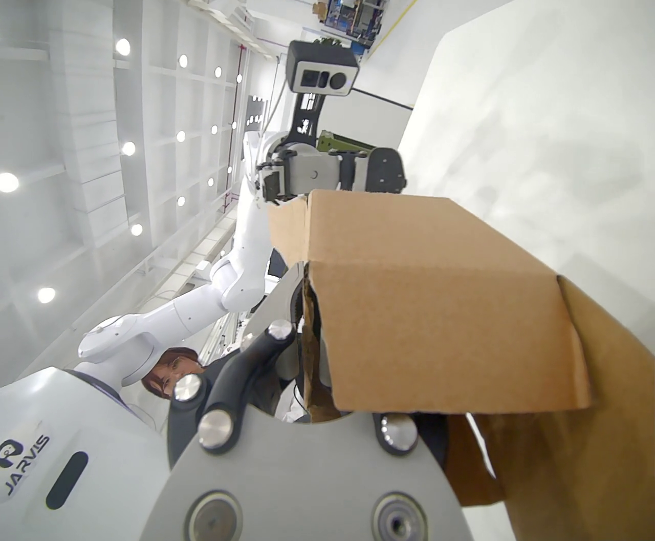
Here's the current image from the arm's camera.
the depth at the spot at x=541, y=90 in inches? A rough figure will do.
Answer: 7 inches
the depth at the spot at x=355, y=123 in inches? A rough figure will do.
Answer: 53 inches
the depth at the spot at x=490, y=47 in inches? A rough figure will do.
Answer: 10 inches
